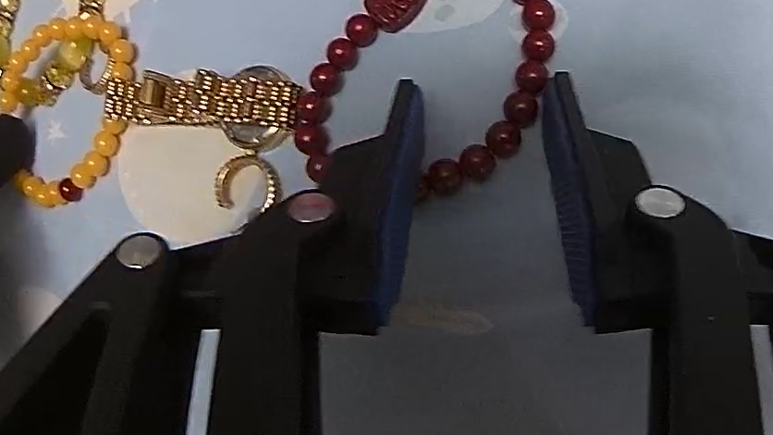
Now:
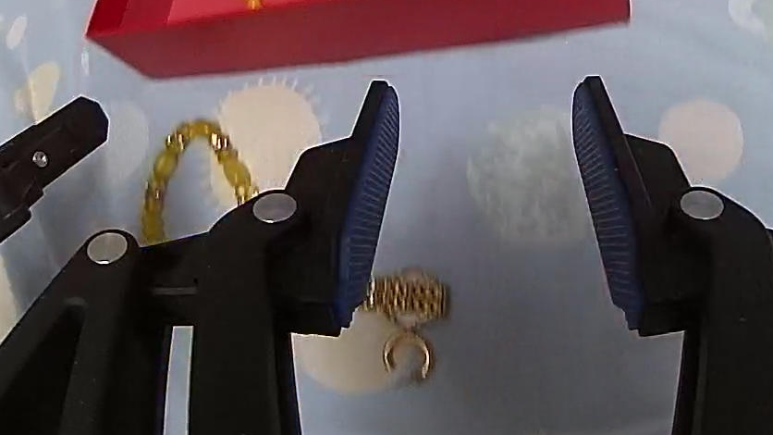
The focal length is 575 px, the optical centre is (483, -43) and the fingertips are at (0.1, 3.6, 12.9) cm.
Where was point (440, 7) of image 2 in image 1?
out of view
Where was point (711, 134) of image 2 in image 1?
out of view
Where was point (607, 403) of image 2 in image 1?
[519, 276]
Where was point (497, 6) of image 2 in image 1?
out of view
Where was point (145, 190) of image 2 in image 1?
out of view
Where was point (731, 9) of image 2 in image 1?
out of view
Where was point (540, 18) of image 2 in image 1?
out of view
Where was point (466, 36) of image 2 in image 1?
out of view
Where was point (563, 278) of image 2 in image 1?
[456, 84]
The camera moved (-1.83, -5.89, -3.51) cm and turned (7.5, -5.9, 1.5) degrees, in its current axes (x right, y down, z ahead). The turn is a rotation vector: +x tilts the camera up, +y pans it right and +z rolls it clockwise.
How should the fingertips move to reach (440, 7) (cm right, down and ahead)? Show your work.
Same point in image 1: out of view, so can't triangulate
Depth by eye ≈ 19.8 cm
Right of the camera = (x − centre x) × depth / focal length = (440 − 483) × 19.8 / 575 = -1.5 cm
Down from the camera = (y − centre y) × depth / focal length = (7 − (-43)) × 19.8 / 575 = 1.7 cm
Offset = (right, down, depth) − fingertips = (-1.5, 1.7, 19.8) − (0.1, 3.6, 12.9) = (-1.6, -1.9, 6.9) cm
Between the fingers? no
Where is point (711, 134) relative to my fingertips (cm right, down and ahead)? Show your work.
Same point in image 1: out of view, so can't triangulate
Depth by eye ≈ 17.6 cm
Right of the camera ≈ 7.7 cm
Down from the camera ≈ 5.9 cm
Offset = (right, down, depth) − fingertips = (7.7, 5.9, 17.6) − (0.1, 3.6, 12.9) = (7.6, 2.3, 4.7) cm
Between the fingers? no
